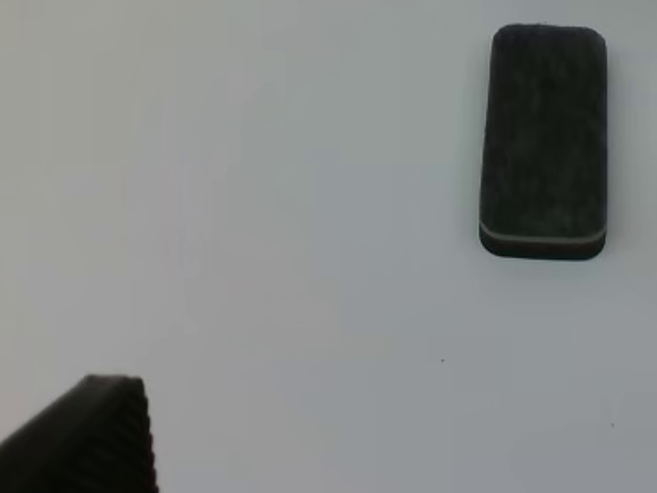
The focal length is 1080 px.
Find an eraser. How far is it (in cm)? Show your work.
Location: (547, 141)
Opposite edges: (484, 140), (605, 144)
Apparent size = √((605 − 484)² + (144 − 140)²) = 121 px
Actual size ≈ 4.9 cm
Distance = focal length × actual size ÷ apparent size = 1080 × 4.9 ÷ 121 = 43.7 cm
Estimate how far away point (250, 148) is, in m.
0.465
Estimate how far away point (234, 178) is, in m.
0.456
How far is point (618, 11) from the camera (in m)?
0.505
